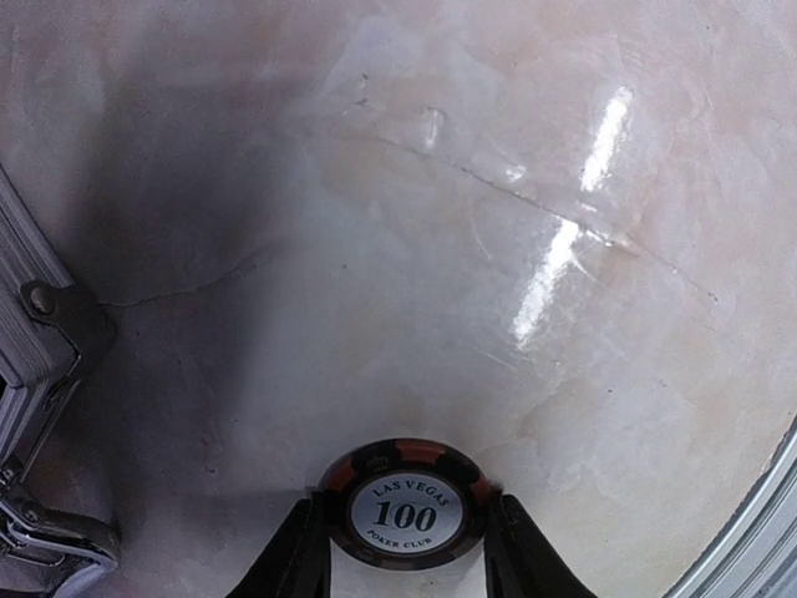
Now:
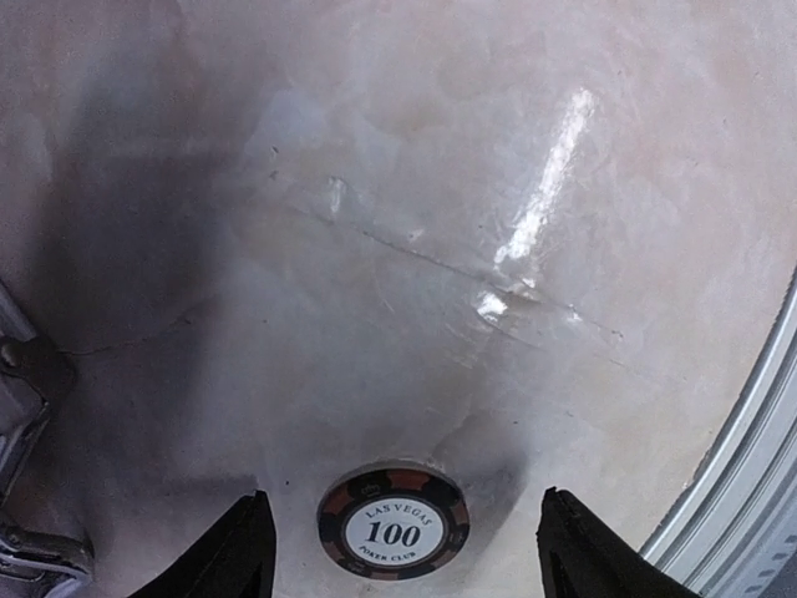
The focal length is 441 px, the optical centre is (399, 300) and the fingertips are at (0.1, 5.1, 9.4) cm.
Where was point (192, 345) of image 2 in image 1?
[256, 294]
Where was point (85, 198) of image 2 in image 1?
[141, 128]
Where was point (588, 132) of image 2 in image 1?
[683, 83]
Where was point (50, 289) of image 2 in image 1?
[92, 231]
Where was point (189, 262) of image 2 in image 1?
[260, 197]
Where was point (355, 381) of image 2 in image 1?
[443, 338]
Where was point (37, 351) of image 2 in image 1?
[73, 300]
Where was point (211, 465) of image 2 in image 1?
[267, 436]
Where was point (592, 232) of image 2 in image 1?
[689, 185]
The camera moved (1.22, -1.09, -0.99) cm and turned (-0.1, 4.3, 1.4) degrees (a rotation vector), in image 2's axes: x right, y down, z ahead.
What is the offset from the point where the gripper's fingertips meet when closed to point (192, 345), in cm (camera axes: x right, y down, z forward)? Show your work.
In image 1: (256, 294)
Lens distortion: too large to triangulate
Estimated depth ≈ 9.2 cm
Right of the camera ≈ -4.7 cm
Down from the camera ≈ 1.0 cm
From the fingertips = (right, down, depth) − fingertips = (-4.7, 1.0, 9.2) − (0.1, 5.1, 9.4) = (-4.8, -4.1, -0.2) cm
If I closed now, would that point be between the fingertips? no
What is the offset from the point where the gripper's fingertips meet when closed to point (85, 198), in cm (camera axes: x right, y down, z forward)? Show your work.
In image 1: (141, 128)
Lens distortion: too large to triangulate
Estimated depth ≈ 8.2 cm
Right of the camera ≈ -7.2 cm
Down from the camera ≈ -2.3 cm
From the fingertips = (right, down, depth) − fingertips = (-7.2, -2.3, 8.2) − (0.1, 5.1, 9.4) = (-7.3, -7.4, -1.2) cm
If I closed now, would that point be between the fingertips? no
